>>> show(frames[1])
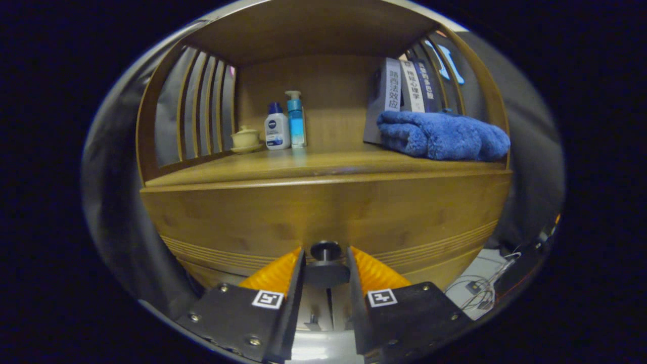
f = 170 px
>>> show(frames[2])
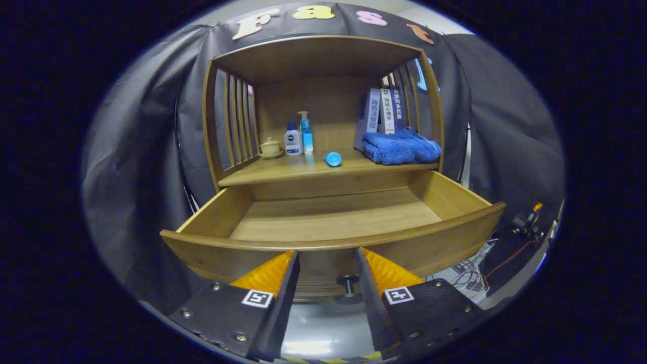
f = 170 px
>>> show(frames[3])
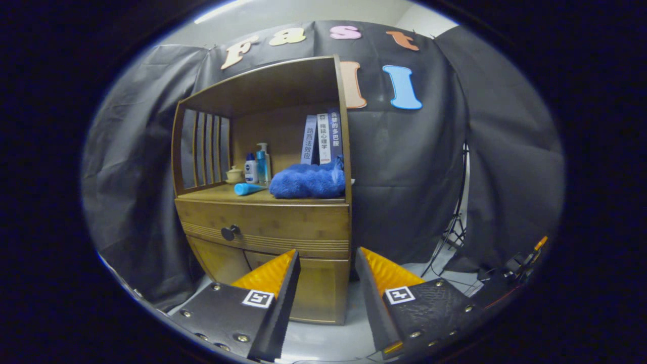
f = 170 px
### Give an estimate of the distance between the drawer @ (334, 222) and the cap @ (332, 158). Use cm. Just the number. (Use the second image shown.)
16.3

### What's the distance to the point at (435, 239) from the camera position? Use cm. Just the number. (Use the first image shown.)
14.5

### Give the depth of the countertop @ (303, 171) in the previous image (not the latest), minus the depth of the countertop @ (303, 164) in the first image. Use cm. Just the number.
21.1

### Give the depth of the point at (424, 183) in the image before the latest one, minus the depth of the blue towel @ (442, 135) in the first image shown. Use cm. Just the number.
26.8

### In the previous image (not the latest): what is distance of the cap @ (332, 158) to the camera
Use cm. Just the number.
35.4

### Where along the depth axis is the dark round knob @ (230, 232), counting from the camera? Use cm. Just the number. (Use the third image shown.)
32.4

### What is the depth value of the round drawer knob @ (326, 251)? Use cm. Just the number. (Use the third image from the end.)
13.1

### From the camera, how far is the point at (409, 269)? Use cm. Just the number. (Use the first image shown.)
15.3

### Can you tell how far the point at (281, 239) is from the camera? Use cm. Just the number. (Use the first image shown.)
13.6

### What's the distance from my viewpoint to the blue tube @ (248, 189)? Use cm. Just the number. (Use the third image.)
40.5

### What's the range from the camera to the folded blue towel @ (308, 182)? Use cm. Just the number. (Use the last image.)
32.4

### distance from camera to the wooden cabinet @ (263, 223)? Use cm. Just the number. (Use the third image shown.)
34.8

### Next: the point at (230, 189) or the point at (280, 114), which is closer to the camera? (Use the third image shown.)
point at (230, 189)

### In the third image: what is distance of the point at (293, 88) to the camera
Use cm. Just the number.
46.8

